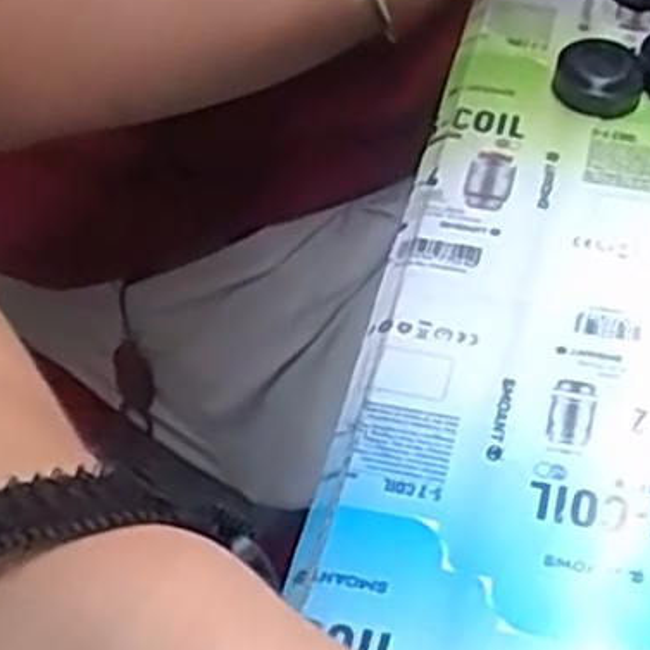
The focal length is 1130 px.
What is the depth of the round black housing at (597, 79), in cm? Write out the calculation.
Endpoints: (551, 81), (643, 81)
Real size: about 3.2 cm
Apparent size = 643 - 551 = 92 px
Distance = focal length * real size / apparent size = 1130 * 3.2 / 92 = 39.3 cm
